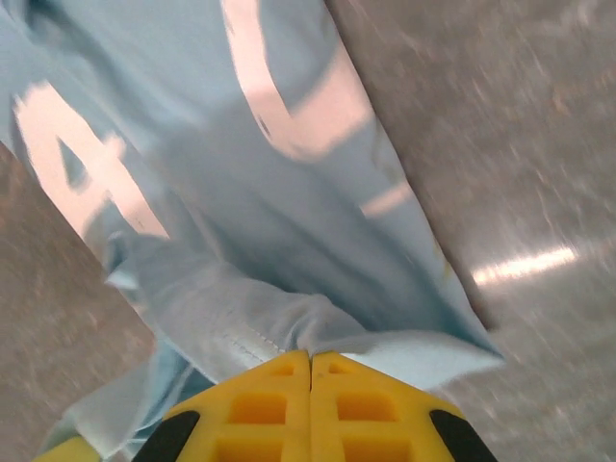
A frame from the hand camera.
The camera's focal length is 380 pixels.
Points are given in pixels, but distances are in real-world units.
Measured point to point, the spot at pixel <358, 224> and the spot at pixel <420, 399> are 13cm apart.
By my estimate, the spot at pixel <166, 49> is 18cm from the camera.
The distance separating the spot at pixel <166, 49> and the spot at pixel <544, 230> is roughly 20cm.
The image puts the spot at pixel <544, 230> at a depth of 17cm.
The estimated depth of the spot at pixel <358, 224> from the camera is 19cm.
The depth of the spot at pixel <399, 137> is 17cm.
